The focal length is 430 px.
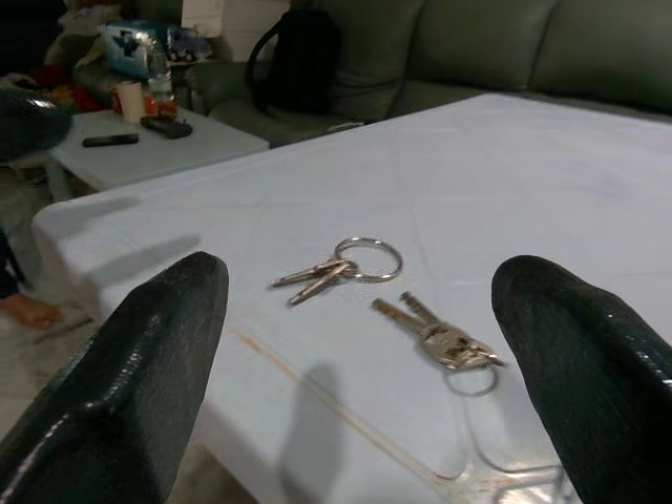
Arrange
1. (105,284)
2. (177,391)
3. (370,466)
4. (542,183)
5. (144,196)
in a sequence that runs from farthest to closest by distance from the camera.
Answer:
(542,183)
(144,196)
(105,284)
(370,466)
(177,391)

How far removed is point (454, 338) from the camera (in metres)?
0.203

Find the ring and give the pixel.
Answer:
(369, 258)

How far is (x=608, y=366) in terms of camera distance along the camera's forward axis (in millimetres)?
64

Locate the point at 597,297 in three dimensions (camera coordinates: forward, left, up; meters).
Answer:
(0.073, -0.045, -0.009)

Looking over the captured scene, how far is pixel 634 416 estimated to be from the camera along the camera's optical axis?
60 mm

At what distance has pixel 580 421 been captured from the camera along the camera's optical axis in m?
0.072

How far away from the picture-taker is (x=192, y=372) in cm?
7.8

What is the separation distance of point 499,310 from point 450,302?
0.135 m

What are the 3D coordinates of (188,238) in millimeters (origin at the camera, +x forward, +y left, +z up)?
(278, 95, 5)

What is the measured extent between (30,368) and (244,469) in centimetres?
124.2

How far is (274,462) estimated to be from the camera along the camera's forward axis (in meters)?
0.152

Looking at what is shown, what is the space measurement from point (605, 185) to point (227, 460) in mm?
416

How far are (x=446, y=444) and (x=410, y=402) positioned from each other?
0.072ft

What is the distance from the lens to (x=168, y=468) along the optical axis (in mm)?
68

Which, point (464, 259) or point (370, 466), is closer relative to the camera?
point (370, 466)

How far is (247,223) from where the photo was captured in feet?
0.990

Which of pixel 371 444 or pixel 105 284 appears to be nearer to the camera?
pixel 371 444
